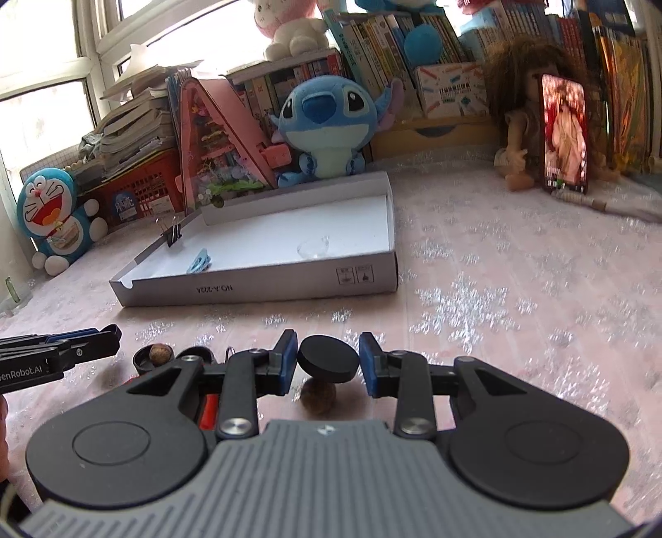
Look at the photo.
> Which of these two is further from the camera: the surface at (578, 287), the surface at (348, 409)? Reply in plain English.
The surface at (578, 287) is further away.
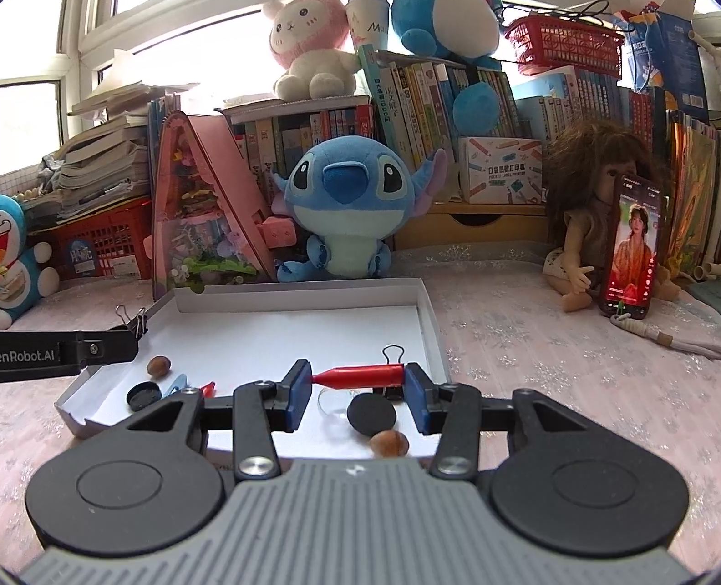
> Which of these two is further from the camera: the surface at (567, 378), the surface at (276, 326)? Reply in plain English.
The surface at (276, 326) is further away.
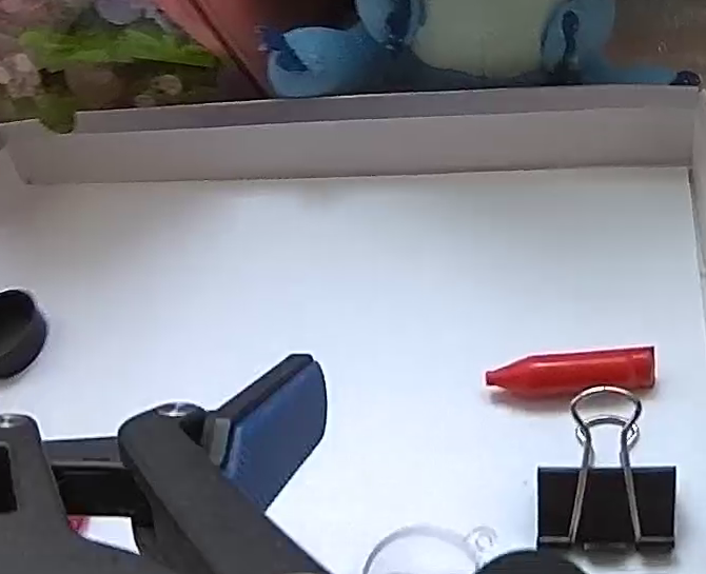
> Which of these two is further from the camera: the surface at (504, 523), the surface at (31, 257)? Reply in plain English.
The surface at (31, 257) is further away.
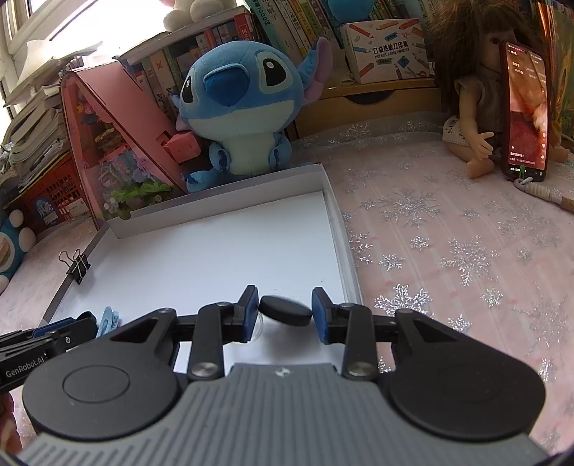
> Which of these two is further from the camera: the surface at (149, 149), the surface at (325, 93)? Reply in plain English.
The surface at (325, 93) is further away.
